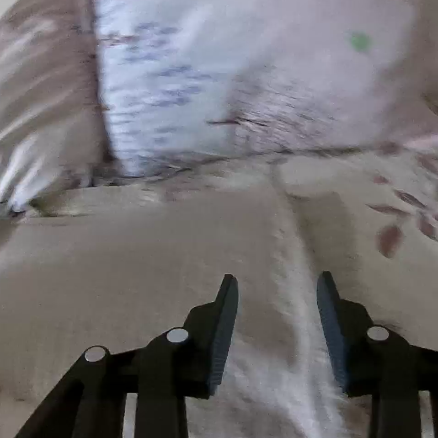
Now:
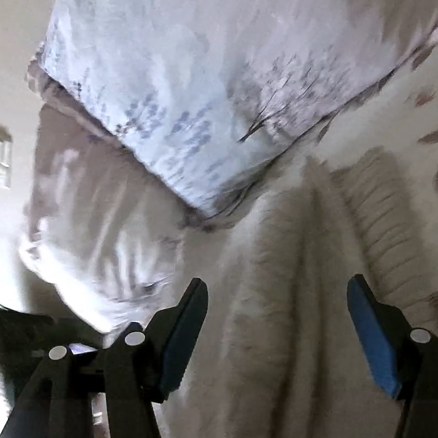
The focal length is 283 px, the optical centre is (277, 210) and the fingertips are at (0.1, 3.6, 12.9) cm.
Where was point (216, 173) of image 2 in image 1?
[165, 138]
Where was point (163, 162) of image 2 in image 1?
[123, 95]
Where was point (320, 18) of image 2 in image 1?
[350, 76]
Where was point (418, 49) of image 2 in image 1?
[391, 144]
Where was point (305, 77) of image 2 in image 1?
[305, 110]
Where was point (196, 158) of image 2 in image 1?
[160, 112]
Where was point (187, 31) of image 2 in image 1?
[252, 6]
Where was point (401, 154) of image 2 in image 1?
[352, 208]
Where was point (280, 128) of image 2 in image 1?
[250, 135]
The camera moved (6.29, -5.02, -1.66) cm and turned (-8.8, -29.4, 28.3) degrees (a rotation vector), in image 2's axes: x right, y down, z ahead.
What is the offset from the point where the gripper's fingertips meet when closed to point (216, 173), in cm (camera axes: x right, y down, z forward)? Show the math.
Match in image 1: (165, 138)
Lens distortion: too large to triangulate
Estimated depth ≈ 32.3 cm
Right of the camera ≈ -7.1 cm
Down from the camera ≈ -4.3 cm
Offset = (right, down, depth) - fingertips = (-7.1, -4.3, 32.3) - (0.1, 3.6, 12.9) = (-7.2, -7.9, 19.4) cm
Between the fingers? no
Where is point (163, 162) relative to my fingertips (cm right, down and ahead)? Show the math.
Match in image 1: (123, 95)
Lens distortion: too large to triangulate
Estimated depth ≈ 32.5 cm
Right of the camera ≈ -14.1 cm
Down from the camera ≈ -6.0 cm
Offset = (right, down, depth) - fingertips = (-14.1, -6.0, 32.5) - (0.1, 3.6, 12.9) = (-14.2, -9.6, 19.6) cm
Between the fingers? no
